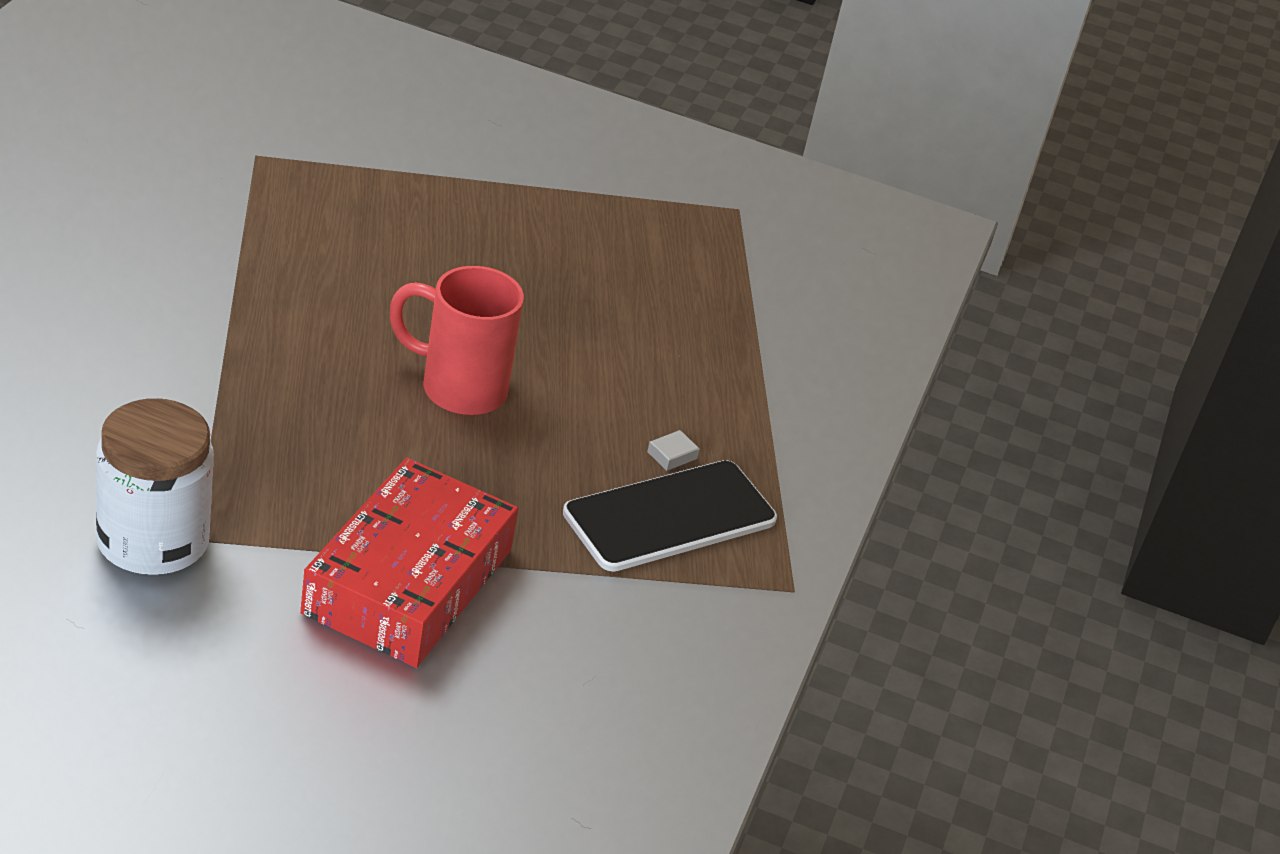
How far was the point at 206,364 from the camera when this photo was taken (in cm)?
167.3

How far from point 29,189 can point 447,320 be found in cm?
42.3

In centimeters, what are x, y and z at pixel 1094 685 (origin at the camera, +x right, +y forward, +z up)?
(60.2, 286.3, -34.3)

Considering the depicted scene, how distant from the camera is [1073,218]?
3736 millimetres

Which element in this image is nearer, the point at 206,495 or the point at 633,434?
the point at 206,495

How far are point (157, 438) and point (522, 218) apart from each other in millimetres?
532

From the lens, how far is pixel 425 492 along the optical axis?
1.54m

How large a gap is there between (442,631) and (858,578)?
1.52 meters

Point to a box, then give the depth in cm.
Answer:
[408, 561], 148.0 cm

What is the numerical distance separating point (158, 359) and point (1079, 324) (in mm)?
2127

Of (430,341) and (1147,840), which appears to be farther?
(1147,840)

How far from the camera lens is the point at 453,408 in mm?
1674

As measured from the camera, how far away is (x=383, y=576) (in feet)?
4.81

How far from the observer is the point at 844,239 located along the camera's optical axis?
1.95 meters

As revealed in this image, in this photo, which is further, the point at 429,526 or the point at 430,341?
the point at 430,341

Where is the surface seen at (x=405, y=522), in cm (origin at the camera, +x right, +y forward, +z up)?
(-16.4, 150.9, -6.7)

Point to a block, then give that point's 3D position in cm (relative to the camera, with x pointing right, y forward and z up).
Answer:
(673, 450), at (2.6, 166.6, -1.8)

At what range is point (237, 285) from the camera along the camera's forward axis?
1752 mm

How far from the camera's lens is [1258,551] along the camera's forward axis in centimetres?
288.7
